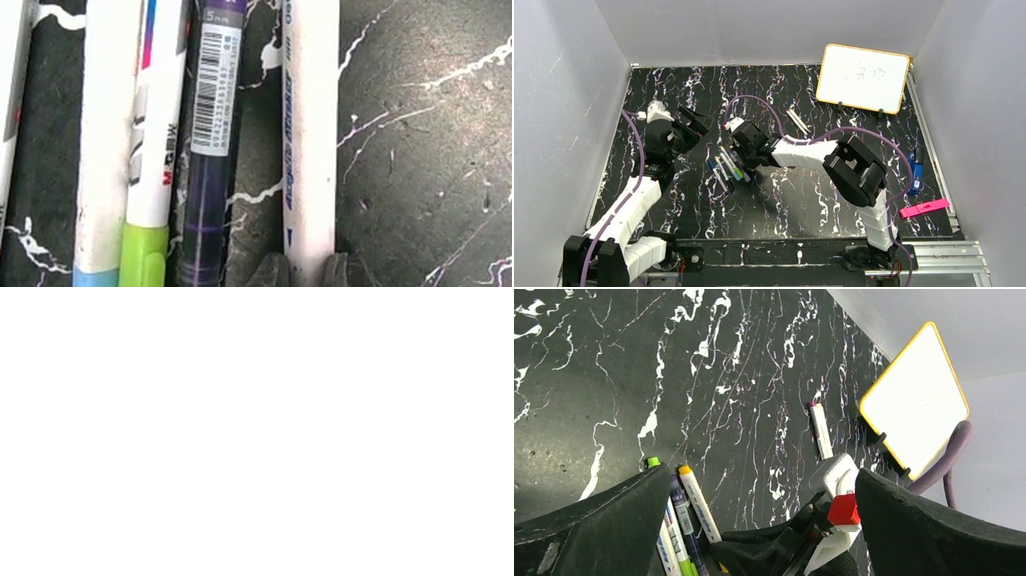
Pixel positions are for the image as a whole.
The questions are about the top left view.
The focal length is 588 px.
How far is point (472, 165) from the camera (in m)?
0.147
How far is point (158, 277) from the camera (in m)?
0.145
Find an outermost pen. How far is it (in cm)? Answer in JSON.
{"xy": [311, 88], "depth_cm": 13.1}
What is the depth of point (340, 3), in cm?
13.9
